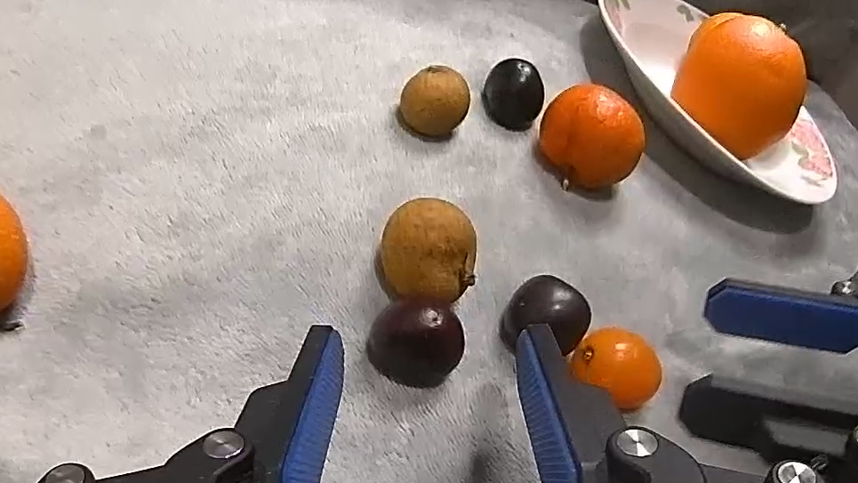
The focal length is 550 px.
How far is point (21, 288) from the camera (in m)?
0.11
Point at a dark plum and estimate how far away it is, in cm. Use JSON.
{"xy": [547, 300], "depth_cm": 14.8}
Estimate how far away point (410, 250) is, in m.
0.14
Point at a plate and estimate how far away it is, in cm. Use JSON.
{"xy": [651, 23], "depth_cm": 31.3}
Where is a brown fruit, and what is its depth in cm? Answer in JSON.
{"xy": [429, 236], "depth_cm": 14.3}
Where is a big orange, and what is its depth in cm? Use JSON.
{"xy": [740, 83], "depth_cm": 21.5}
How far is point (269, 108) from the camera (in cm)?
18.0
